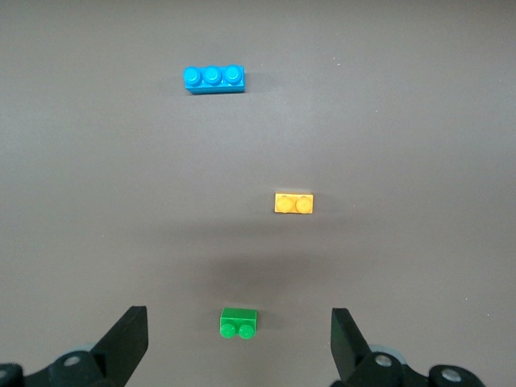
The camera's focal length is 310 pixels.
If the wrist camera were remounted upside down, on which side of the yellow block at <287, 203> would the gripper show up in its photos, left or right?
Right.

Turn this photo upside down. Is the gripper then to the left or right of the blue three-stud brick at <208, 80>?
Left.

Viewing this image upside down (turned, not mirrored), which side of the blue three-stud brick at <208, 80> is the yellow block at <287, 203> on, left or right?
Left.

